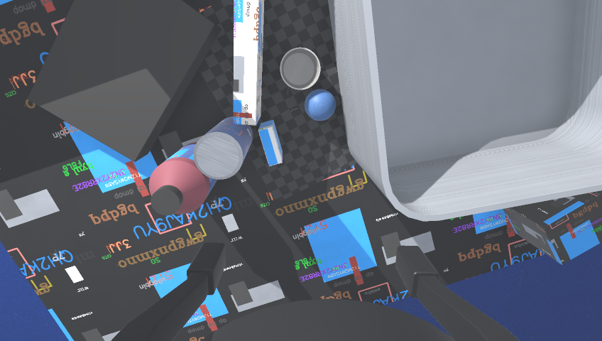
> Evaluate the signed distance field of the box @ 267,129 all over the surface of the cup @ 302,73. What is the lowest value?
Roughly 2in
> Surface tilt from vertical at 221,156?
Roughly 90°
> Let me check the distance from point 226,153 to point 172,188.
Roughly 3in
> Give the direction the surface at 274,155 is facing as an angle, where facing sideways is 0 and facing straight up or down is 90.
Roughly 90°
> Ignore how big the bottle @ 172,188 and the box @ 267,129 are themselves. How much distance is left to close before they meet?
Roughly 3in
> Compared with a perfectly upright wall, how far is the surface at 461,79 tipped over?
Roughly 90°
